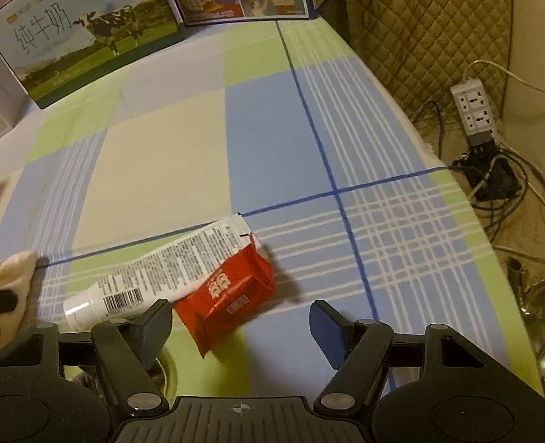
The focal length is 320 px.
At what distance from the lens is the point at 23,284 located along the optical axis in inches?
8.29

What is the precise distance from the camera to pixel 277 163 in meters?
0.25

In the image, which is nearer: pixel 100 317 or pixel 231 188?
pixel 100 317

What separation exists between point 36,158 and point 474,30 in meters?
0.79

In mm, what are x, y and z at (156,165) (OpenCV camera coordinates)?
(-103, -50, 280)

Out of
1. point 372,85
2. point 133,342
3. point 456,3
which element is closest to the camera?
point 133,342

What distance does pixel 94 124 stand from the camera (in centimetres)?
35.2

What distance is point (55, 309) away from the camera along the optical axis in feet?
0.70

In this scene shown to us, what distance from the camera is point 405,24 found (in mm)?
470

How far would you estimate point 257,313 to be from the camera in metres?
0.19

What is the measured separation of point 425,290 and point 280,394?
3.94 inches

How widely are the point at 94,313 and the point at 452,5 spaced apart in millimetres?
699

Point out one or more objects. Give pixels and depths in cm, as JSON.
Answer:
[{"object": "red packet", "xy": [226, 293], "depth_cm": 16.8}]

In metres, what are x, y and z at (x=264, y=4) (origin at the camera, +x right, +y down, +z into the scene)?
(-0.003, -0.303, 0.390)

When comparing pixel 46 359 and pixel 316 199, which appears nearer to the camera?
pixel 46 359

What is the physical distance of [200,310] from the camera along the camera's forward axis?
0.562 ft

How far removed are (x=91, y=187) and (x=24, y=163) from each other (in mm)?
179

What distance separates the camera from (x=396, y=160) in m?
0.23
